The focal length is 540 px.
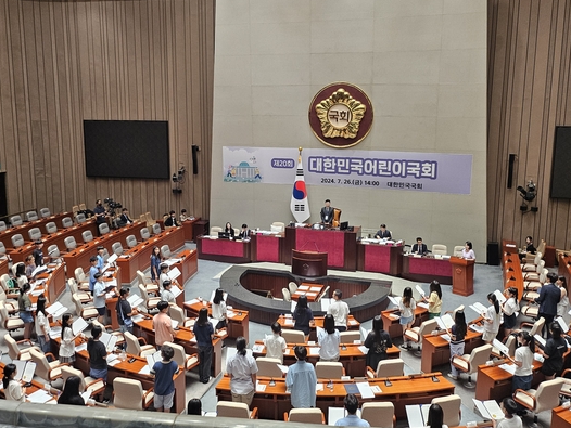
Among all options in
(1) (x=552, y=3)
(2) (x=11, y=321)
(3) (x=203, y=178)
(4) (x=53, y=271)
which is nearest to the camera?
(2) (x=11, y=321)

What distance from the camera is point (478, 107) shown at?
1455 centimetres

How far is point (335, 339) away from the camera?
7.95 meters

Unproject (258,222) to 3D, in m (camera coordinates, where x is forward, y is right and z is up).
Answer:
(17.23, -0.86, -0.27)

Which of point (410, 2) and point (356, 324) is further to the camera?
point (410, 2)

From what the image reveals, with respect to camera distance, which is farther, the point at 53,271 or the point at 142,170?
the point at 142,170

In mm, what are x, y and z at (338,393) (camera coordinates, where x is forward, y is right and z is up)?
(6763, 653, -2238)

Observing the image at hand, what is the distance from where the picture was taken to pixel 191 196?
61.1ft

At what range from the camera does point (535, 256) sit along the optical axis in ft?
44.8

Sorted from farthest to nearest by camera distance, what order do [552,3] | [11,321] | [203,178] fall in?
1. [203,178]
2. [552,3]
3. [11,321]

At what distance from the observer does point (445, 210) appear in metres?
15.4

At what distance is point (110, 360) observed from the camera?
771cm

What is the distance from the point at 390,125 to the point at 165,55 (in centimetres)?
803

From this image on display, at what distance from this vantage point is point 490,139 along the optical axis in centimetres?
1569

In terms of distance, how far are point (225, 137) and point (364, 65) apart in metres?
4.83

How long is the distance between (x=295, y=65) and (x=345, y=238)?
558 centimetres

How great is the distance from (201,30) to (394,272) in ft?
33.1

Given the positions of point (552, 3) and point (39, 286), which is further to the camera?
point (552, 3)

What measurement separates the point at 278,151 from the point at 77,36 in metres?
8.46

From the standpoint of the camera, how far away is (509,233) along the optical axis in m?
16.0

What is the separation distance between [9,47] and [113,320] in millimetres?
12508

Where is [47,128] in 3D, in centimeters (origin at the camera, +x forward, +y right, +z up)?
(1901, -856, 308)

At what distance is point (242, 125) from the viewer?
1673cm
